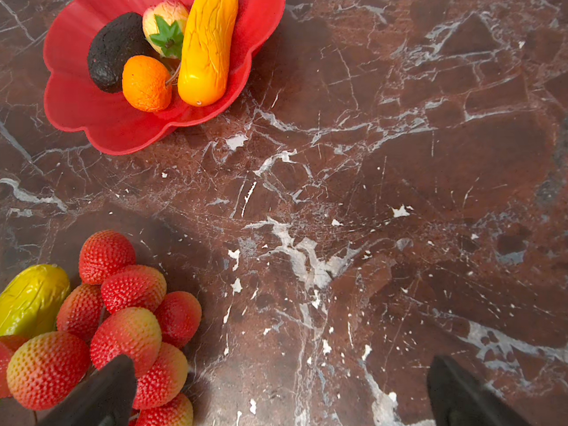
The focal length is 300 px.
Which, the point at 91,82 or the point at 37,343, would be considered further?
the point at 91,82

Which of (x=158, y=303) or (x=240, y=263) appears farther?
(x=240, y=263)

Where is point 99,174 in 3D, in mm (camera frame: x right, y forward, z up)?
(-195, 309, 39)

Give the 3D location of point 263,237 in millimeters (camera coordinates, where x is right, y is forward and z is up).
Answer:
(-18, 254, -19)

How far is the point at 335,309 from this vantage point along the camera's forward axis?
229 mm

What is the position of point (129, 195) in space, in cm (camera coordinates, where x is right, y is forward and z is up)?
(-15.5, 29.4, 1.6)

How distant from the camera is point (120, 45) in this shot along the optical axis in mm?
286

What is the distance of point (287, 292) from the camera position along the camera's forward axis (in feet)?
0.79

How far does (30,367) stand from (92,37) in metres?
0.31

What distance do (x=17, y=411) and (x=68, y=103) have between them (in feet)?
0.88

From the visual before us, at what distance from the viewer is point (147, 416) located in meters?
0.20

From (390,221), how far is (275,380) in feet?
0.47

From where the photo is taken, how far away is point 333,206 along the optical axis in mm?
247

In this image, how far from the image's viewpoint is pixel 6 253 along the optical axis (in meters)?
0.31

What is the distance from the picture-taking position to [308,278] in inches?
9.37

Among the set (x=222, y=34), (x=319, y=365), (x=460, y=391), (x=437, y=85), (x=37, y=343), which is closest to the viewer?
(x=460, y=391)

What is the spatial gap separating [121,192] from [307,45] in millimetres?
232

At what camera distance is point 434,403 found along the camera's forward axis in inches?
3.71

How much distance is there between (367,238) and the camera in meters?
0.23

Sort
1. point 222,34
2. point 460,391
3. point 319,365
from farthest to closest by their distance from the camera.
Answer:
1. point 222,34
2. point 319,365
3. point 460,391

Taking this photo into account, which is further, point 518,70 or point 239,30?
point 239,30

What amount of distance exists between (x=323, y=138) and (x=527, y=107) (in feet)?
0.52

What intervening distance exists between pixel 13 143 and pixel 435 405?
471 millimetres
